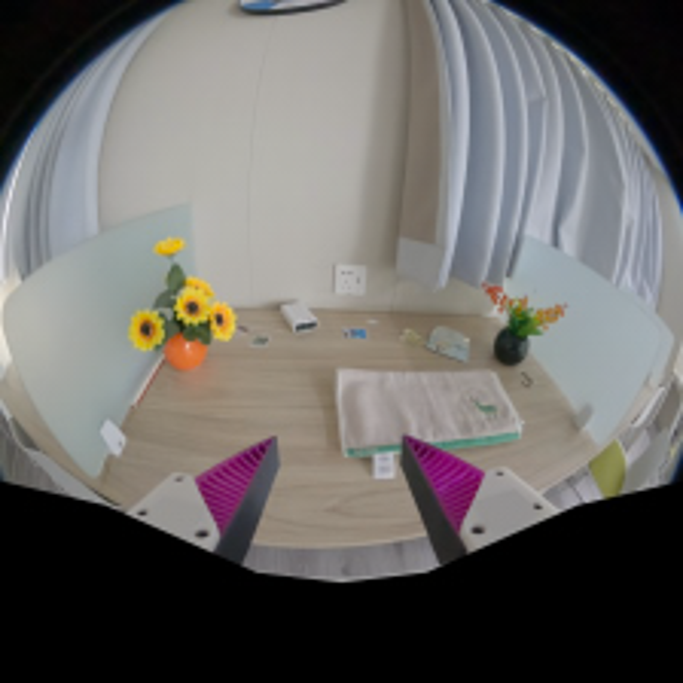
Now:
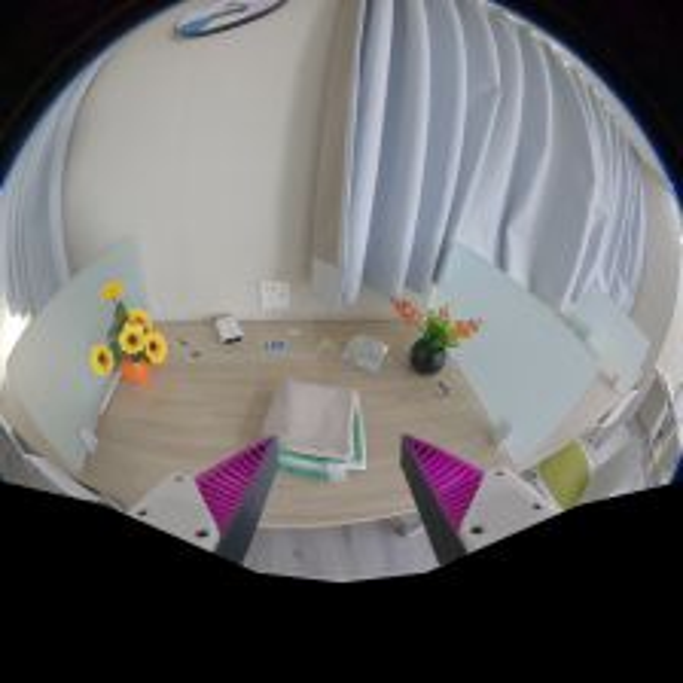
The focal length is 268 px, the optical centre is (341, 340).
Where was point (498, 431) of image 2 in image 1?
[580, 417]
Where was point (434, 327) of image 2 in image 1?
[520, 315]
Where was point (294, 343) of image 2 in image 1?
[375, 331]
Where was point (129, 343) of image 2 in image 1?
[188, 310]
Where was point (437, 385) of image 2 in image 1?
[521, 375]
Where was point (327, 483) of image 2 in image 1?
hidden
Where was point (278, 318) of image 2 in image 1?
[351, 308]
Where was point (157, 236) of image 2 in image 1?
[217, 206]
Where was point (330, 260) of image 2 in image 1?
[425, 239]
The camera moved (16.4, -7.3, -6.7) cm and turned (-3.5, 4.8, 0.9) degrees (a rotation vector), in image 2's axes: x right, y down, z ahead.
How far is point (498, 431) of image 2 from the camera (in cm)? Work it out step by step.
Match in image 1: (580, 417)
Lens distortion: too large to triangulate
Estimated depth: about 53.9 cm
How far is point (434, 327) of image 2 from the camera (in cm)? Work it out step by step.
Match in image 1: (520, 315)
Lens distortion: too large to triangulate
Estimated depth: about 67.0 cm
